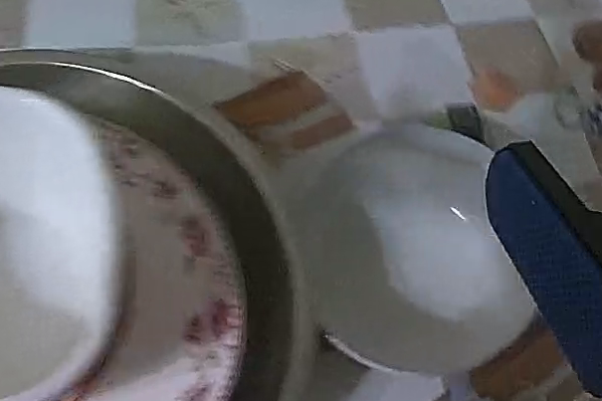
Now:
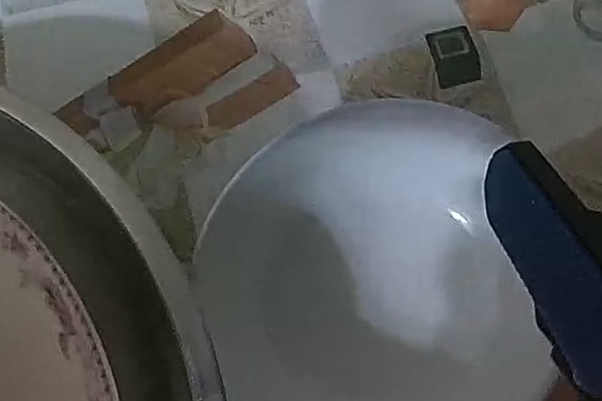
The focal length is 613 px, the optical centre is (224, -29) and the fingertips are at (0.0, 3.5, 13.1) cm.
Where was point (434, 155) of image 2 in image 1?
[451, 172]
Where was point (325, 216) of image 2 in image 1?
[371, 210]
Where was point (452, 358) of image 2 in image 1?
[450, 323]
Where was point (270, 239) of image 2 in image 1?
[329, 224]
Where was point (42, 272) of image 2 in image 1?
[186, 210]
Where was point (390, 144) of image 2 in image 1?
[421, 162]
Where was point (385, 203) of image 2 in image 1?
[412, 204]
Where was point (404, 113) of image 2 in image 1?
[434, 139]
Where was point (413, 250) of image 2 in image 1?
[429, 239]
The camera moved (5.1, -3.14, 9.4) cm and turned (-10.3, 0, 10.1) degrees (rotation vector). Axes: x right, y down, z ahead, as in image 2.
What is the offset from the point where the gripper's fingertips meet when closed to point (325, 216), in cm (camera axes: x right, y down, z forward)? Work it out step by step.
Same point in image 1: (371, 210)
Lens distortion: large, but it mostly cancels out here
With the camera's turn undone = (371, 210) rotated by (10.3, 0, -10.1) degrees = (392, 63)
Parallax in y = 63 - 216 = -153 px
Pixels from centre = 63 - (-29) = 92 px
Depth = (focal length · move down - pixels from centre · move ahead) / parallax = (613 · (-3.14) - 92 · 9.4) / (-153) = (-1924.82 - 864.8) / (-153) = -2789.62 / (-153) = 18.2 cm
Right of the camera ≈ 3.2 cm
Down from the camera ≈ 7.8 cm
Offset = (right, down, depth) - fingertips = (3.2, 7.8, 18.2) - (0.0, 3.5, 13.1) = (3.2, 4.3, 5.1) cm
Between the fingers? no
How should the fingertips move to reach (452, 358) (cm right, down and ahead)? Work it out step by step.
Same point in image 1: (450, 323)
Lens distortion: large, but it mostly cancels out here
With the camera's turn undone = (450, 323) rotated by (10.3, 0, -10.1) degrees = (478, 149)
Parallax in y = 149 - 358 = -209 px
Pixels from centre = 149 - (-29) = 178 px
Depth = (focal length · move down - pixels from centre · move ahead) / parallax = (613 · (-3.14) - 178 · 9.4) / (-209) = (-1924.82 - 1673.2) / (-209) = -3598.02 / (-209) = 17.2 cm
Right of the camera ≈ 7.9 cm
Down from the camera ≈ 13.5 cm
Offset = (right, down, depth) - fingertips = (7.9, 13.5, 17.2) - (0.0, 3.5, 13.1) = (7.9, 10.0, 4.1) cm
Between the fingers? no
